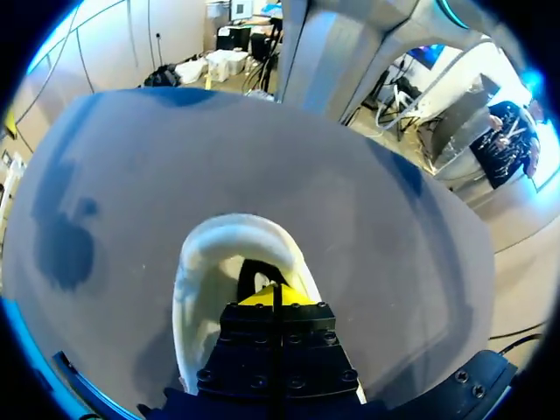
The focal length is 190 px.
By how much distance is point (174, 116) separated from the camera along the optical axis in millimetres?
236

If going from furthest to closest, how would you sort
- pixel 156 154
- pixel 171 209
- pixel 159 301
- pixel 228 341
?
pixel 156 154
pixel 171 209
pixel 159 301
pixel 228 341

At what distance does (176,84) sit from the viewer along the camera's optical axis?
1.41 m

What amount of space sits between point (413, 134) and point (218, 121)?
9.150ft

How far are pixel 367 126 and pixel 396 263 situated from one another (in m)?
1.92

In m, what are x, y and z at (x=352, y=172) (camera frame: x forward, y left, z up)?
(0.249, -0.107, 0.060)

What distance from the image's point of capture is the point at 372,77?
1.416 ft

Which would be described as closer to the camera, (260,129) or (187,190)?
(187,190)

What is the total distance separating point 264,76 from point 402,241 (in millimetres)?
1281

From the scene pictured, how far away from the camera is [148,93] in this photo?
0.843 ft

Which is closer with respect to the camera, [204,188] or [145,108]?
[204,188]

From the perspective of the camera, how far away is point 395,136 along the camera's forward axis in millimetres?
1717

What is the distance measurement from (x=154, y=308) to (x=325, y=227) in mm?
206

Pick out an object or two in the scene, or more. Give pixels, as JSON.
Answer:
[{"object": "shoe", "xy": [198, 281]}]

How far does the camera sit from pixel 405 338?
0.16 metres

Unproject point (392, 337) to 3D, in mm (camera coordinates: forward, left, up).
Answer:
(163, -145, -157)

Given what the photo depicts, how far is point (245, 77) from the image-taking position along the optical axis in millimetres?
1655

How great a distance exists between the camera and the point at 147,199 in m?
0.18
